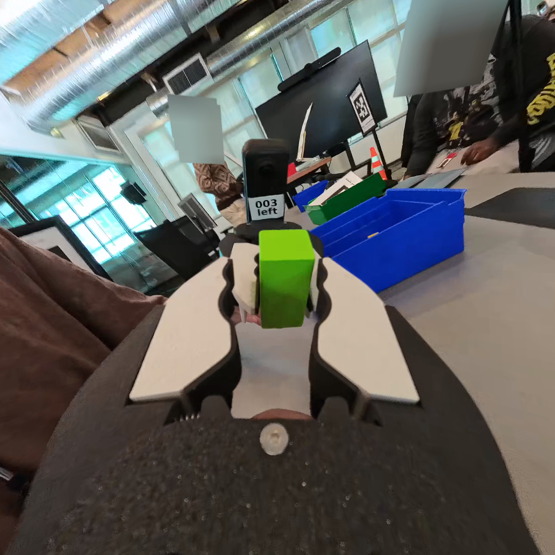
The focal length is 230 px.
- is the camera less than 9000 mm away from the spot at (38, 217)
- yes
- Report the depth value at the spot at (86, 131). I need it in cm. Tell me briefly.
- The range from the camera to the spot at (86, 131) is 365.3 cm.
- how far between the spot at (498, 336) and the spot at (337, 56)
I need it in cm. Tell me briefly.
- The Euclidean distance from the spot at (498, 336) to the spot at (337, 56) measures 415.3 cm.
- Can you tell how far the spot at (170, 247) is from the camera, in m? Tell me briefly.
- The range from the camera to the spot at (170, 247) is 1.340 m.
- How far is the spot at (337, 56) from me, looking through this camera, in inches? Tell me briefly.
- From the viewpoint of this photo, the spot at (337, 56) is 121.2 in away.
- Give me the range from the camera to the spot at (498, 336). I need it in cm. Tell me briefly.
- In this image, the depth of the spot at (498, 336) is roughly 24.6 cm.
